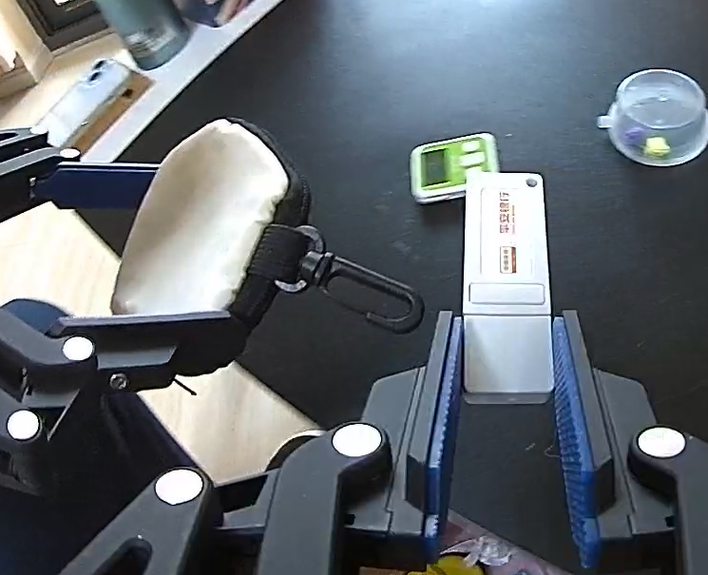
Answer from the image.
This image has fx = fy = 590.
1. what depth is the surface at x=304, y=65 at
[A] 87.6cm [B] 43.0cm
B
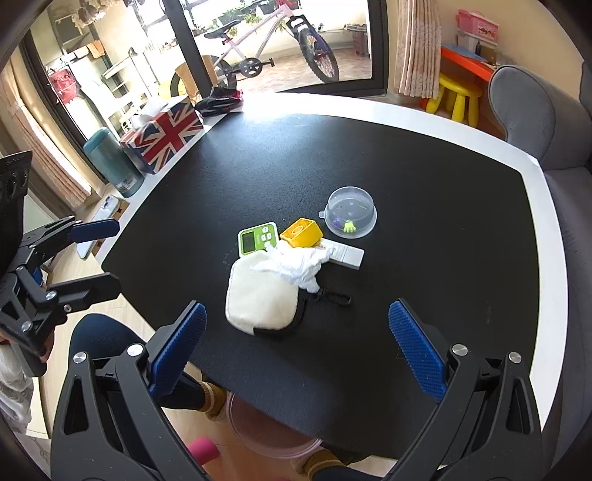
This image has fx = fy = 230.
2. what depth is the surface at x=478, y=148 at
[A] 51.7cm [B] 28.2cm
B
